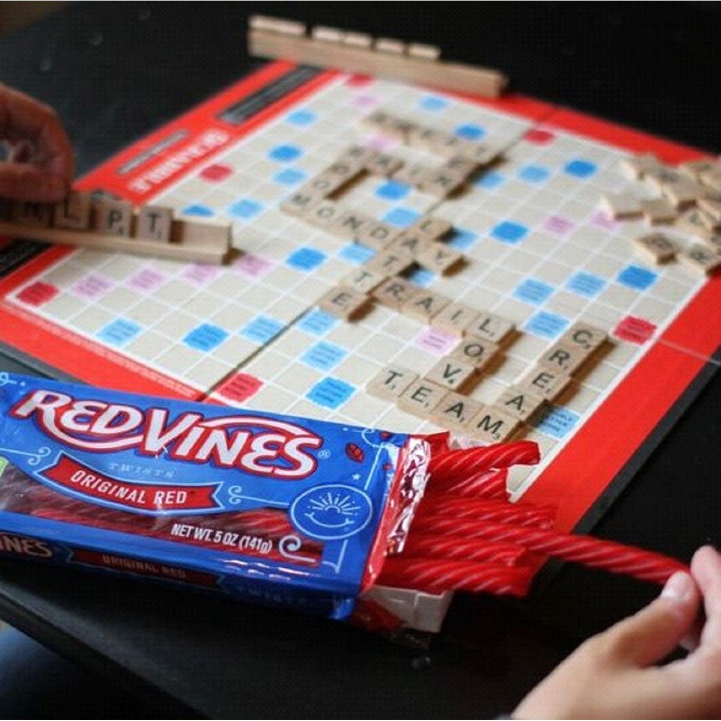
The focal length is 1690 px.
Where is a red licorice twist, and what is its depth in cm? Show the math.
Pixel: (581, 549)
Opposite edges: (424, 530), (685, 569)
Apparent size = sqrt((685 - 424)**2 + (569 - 530)**2) = 264 px
Real size ~ 11.5 cm
Depth = focal length * real size / apparent size = 1690 * 11.5 / 264 = 73.6 cm
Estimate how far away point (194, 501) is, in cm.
74.1
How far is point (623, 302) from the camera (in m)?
0.940
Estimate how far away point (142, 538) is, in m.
0.727
